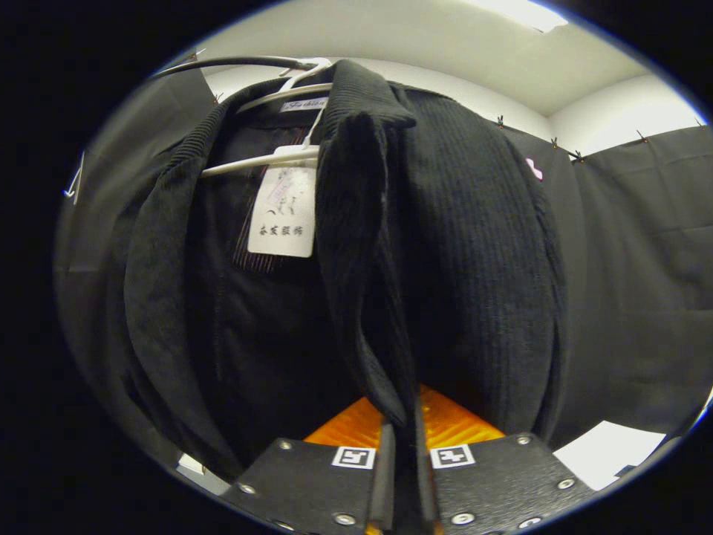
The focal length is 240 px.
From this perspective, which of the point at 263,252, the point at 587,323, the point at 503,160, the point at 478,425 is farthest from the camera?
the point at 587,323

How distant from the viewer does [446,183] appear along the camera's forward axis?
9.4cm

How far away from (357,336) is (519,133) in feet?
4.715

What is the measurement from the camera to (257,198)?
153 mm

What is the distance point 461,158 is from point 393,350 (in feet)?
0.354

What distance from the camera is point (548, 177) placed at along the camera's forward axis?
32.22 inches

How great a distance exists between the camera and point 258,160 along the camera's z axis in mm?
145

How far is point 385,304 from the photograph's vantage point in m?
0.099

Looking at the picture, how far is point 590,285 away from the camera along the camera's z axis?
2.414ft

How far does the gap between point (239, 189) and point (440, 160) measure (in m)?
0.143

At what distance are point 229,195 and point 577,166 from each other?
165.9 cm

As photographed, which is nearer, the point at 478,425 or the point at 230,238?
the point at 478,425

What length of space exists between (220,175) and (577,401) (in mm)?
1654

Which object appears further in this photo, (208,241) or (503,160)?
(208,241)

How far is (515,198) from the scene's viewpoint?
0.289 ft

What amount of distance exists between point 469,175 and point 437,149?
0.022 m

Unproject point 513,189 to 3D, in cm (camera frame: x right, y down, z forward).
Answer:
(7.2, -4.4, 8.9)

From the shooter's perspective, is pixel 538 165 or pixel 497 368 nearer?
pixel 497 368

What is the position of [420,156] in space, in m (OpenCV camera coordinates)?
(0.028, -0.060, 0.099)

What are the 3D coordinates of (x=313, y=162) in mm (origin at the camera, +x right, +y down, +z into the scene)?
(-33, -81, 147)

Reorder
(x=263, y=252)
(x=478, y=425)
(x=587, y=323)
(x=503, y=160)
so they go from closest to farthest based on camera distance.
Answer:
(x=478, y=425)
(x=503, y=160)
(x=263, y=252)
(x=587, y=323)

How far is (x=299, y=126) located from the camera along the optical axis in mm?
164

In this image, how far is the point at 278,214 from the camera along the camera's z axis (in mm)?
149
